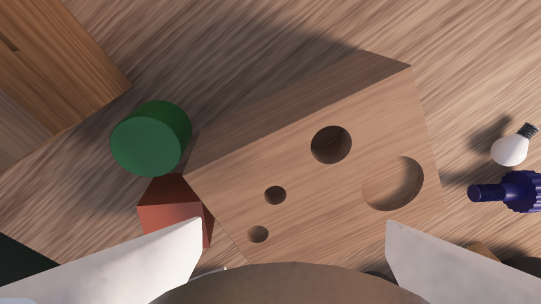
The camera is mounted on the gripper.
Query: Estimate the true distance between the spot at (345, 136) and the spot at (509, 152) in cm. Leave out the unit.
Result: 16.4
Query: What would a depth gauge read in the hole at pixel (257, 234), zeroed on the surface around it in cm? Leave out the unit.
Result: 0.6
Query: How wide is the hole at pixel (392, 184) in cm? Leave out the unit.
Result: 3.9
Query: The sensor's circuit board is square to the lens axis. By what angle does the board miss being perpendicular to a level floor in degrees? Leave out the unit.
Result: 64
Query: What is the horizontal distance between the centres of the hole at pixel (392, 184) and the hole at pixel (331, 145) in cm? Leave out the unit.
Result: 4.9
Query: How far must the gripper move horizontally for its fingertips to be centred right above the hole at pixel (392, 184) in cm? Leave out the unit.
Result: 6.6
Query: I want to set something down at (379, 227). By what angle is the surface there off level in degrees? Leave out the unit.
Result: 0
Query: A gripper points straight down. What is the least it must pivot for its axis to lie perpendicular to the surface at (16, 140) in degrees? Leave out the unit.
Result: 0
